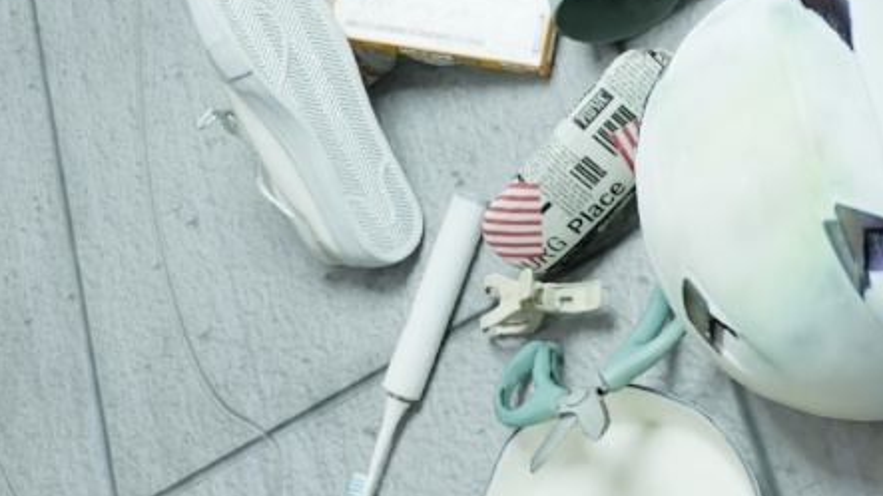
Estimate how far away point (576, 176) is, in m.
1.083
